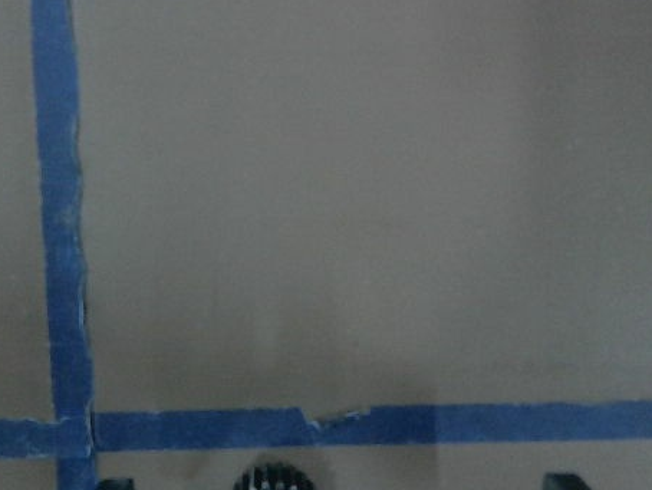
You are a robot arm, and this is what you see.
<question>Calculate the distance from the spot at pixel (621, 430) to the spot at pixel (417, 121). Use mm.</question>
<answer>92 millimeters</answer>
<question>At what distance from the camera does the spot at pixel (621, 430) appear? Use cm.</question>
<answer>17 centimeters</answer>
